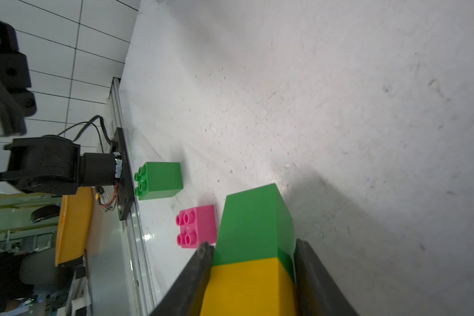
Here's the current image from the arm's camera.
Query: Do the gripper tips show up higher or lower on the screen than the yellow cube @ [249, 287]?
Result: Higher
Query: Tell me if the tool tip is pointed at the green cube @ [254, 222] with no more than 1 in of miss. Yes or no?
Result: Yes
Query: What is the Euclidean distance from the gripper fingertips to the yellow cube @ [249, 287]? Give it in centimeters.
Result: 2.3 cm
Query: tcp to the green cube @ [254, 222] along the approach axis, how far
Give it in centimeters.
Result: 0.5 cm
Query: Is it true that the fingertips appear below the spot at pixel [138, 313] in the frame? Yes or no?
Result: No
